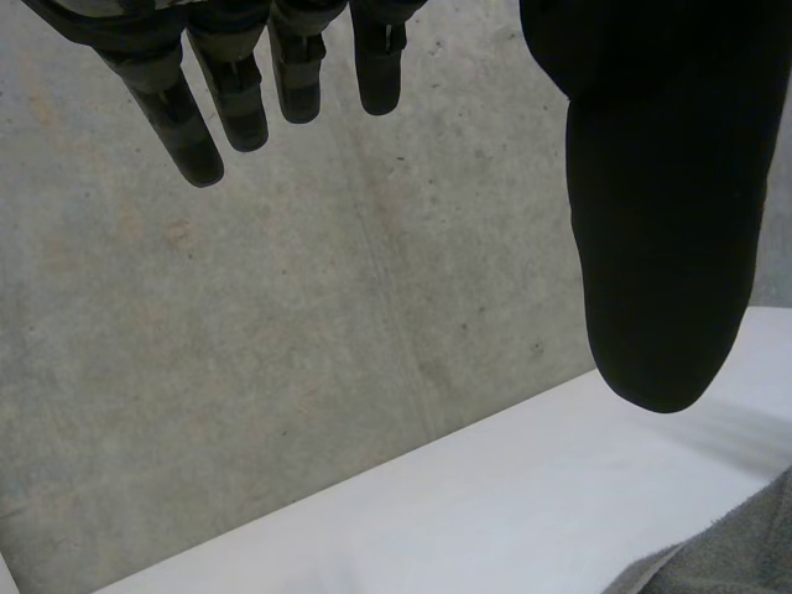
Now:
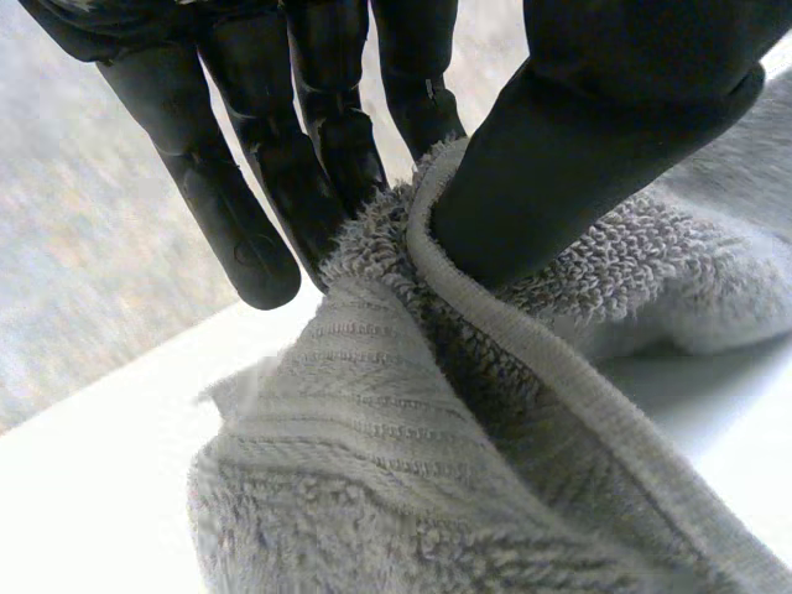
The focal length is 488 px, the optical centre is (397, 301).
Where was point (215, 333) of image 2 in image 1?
[305, 521]
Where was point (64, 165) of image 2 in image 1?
[215, 362]
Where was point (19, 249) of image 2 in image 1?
[165, 426]
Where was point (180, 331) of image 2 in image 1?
[272, 507]
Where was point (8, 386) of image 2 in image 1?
[126, 540]
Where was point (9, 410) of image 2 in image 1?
[121, 560]
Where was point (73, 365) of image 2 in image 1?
[181, 528]
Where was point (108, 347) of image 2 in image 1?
[212, 515]
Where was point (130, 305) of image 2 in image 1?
[238, 480]
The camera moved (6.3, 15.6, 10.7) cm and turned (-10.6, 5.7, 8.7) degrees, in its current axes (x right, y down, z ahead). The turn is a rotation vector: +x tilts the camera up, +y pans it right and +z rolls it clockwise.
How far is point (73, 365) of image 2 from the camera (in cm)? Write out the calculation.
In image 1: (181, 528)
Lens distortion: small
Corrected for the turn = (181, 528) rotated by (10.6, -5.7, -8.7) degrees = (168, 466)
Disparity in y = 466 - 365 = 101 px
Pixels from centre = 466 - 301 = 165 px
Depth = (focal length * move down - pixels from centre * move ahead) / disparity = (488 * 15.6 - 165 * 10.7) / 101 = (7612.8 - 1765.5) / 101 = 5847.3 / 101 = 57.9 cm
